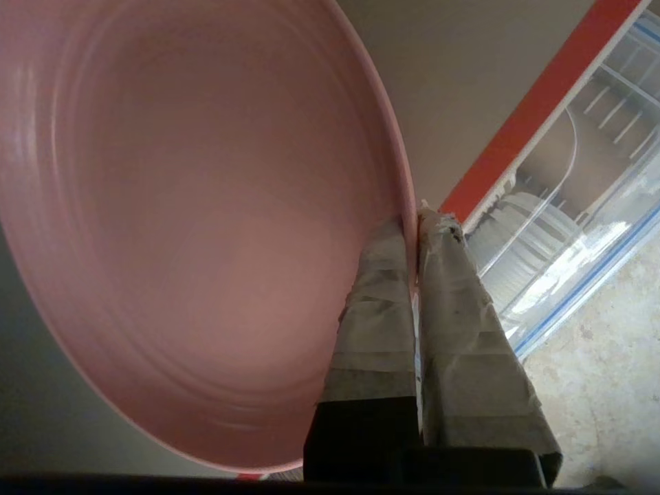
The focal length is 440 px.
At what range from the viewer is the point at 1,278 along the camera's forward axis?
0.300 meters

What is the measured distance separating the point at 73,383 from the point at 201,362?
136mm

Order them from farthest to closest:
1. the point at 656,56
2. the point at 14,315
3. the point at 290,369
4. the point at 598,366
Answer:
the point at 598,366 > the point at 14,315 > the point at 656,56 > the point at 290,369

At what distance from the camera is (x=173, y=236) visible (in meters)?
0.204

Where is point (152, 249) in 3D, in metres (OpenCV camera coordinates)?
(-0.080, 0.001, 0.210)

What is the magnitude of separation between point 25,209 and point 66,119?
0.044 metres

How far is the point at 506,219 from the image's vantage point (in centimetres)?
33.6

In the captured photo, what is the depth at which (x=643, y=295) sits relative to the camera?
525 mm

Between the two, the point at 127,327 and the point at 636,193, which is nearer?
the point at 127,327

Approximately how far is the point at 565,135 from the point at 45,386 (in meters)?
0.398

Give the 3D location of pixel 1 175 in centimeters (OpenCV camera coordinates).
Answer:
(-13.8, -3.0, 20.2)

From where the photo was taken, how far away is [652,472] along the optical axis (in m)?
0.558

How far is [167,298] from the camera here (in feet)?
0.688

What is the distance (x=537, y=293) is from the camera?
31.8 centimetres

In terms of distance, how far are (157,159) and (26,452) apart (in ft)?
0.903

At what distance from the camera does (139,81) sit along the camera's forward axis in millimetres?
188

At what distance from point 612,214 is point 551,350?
38.8 centimetres

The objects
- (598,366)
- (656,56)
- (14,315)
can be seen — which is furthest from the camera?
(598,366)

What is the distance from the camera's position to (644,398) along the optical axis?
547 millimetres

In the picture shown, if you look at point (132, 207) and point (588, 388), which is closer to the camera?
point (132, 207)

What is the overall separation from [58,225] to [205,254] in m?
0.074

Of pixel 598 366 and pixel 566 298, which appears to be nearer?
pixel 566 298

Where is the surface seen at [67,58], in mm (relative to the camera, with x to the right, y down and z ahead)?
(-105, -76, 189)
